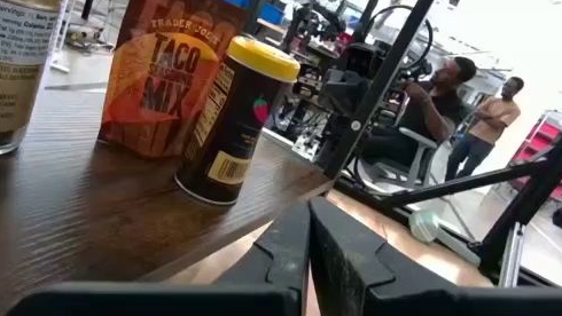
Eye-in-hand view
### Of the spot at column 12, row 54 and the spot at column 231, row 124, which is a longer way from the camera?
the spot at column 231, row 124

### Of the spot at column 237, row 183 and the spot at column 348, row 79, which is a longer way from the camera?
the spot at column 348, row 79

### Of the spot at column 202, row 94 and the spot at column 106, row 230, which is a longer way from the camera?
the spot at column 202, row 94

### what depth is the spot at column 366, row 262 at
0.067 meters

### In the actual world, the spot at column 106, row 230 is how far from the spot at column 12, row 54?
0.101 meters

